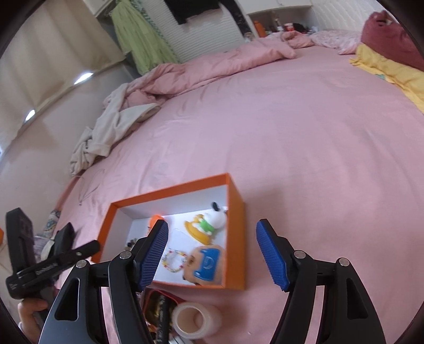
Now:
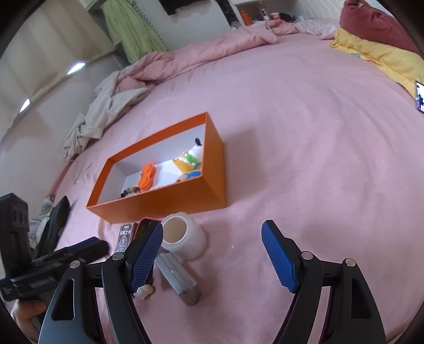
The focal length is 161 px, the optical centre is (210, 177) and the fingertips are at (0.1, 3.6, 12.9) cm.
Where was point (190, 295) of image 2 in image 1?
out of view
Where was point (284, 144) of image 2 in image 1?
[317, 218]
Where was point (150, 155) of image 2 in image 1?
[159, 207]
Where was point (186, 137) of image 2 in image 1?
[202, 196]
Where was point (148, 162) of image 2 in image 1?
[156, 213]
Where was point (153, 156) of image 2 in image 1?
[163, 208]
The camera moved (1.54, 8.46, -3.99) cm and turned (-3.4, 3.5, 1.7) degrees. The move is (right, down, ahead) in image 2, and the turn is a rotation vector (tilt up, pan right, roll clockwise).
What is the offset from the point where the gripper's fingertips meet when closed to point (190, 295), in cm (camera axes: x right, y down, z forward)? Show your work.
In image 1: out of view, so can't triangulate
Depth ≈ 12.4 cm
Right of the camera ≈ -1.9 cm
Down from the camera ≈ 11.3 cm
Offset = (right, down, depth) - fingertips = (-1.9, 11.3, 12.4) - (0.1, 3.6, 12.9) = (-2.0, 7.7, -0.5) cm
Would closing now pinch that exact spot? no
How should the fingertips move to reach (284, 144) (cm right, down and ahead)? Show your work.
In image 1: (317, 218)
Lens distortion: too large to triangulate
Depth ≈ 21.3 cm
Right of the camera ≈ 10.8 cm
Down from the camera ≈ -4.9 cm
Offset = (right, down, depth) - fingertips = (10.8, -4.9, 21.3) - (0.1, 3.6, 12.9) = (10.7, -8.5, 8.4) cm
Would closing now pinch that exact spot? no
